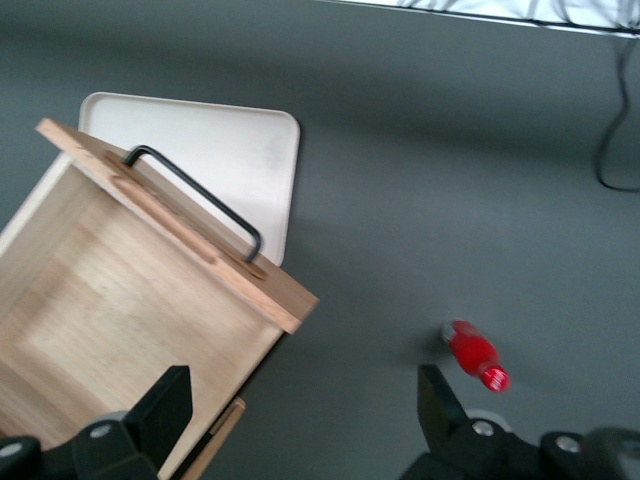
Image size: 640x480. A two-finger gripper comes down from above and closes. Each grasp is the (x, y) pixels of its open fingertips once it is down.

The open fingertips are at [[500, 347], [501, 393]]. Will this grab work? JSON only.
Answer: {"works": true}

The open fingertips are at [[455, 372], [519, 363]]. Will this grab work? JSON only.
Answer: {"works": true}

